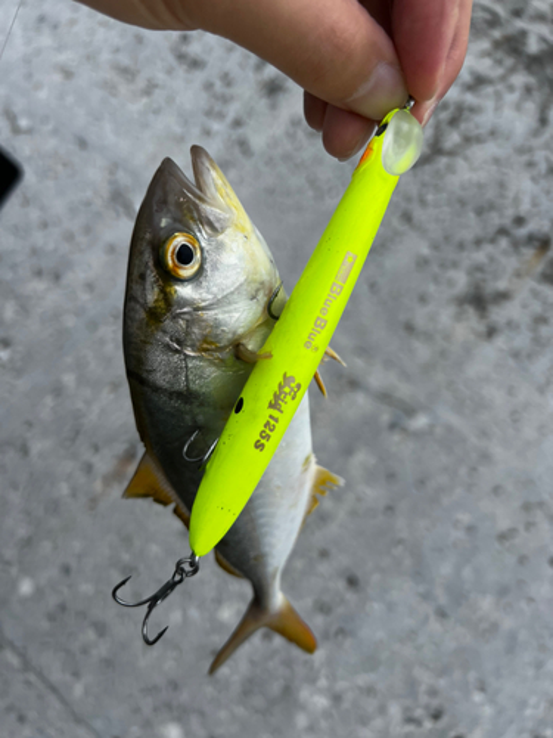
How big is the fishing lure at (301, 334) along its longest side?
About 0.125 metres

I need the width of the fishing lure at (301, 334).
About 0.014 metres

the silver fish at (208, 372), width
About 0.047 metres

